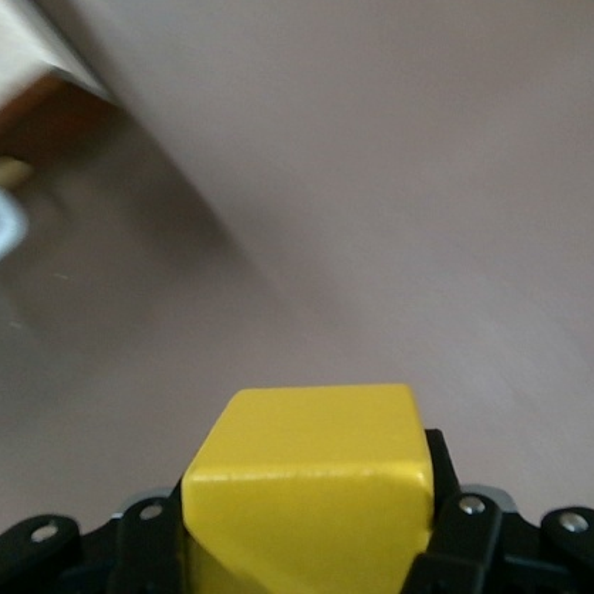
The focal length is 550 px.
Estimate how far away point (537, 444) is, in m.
0.454
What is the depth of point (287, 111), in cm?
45.5
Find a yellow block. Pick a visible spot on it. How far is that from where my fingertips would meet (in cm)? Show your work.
Where the fingertips would meet: at (325, 455), depth ≈ 16.4 cm
Yellow block: at (309, 481), depth ≈ 10.6 cm
Forward = object depth - fingertip depth = 10.6 - 16.4 = -5.8 cm
Right of the fingertips ≈ 0.1 cm
Down from the fingertips ≈ -1.6 cm
Straight-line distance = √(forward² + right² + down²) = √((-5.8)² + 0.1² + (-1.6)²) = 6.0 cm
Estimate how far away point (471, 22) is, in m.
0.455
